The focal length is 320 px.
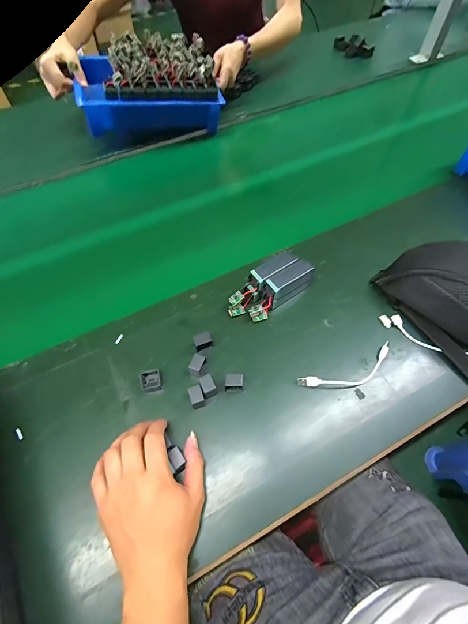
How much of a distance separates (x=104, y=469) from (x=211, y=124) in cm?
74.1

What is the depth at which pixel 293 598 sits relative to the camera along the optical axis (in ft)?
1.431

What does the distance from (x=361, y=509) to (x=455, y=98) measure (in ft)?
3.734

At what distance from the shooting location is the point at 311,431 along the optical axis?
0.422m

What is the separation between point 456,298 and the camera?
445 mm

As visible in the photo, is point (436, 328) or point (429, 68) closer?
point (436, 328)

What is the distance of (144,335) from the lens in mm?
480

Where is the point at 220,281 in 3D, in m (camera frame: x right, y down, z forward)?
(-0.022, -0.050, 0.526)

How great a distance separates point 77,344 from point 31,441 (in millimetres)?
133

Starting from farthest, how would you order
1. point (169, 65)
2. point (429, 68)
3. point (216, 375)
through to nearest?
point (429, 68), point (169, 65), point (216, 375)

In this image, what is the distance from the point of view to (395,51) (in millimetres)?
1094

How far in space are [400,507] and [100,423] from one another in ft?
1.542

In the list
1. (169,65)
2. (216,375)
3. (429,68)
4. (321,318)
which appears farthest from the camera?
(429,68)

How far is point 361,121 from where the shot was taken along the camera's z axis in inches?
38.82

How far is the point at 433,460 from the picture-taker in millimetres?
1092

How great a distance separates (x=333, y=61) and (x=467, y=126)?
1.505 feet

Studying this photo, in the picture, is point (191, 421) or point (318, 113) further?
point (318, 113)

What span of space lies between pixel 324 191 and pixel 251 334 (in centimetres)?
58.5

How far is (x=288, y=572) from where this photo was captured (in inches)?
18.75

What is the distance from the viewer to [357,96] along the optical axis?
0.926m

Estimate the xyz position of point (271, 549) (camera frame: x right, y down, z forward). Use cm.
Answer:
(5.8, 37.1, 50.4)

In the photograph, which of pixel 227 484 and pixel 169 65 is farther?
pixel 169 65

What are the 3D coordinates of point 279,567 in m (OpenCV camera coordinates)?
(0.069, 0.381, 0.483)
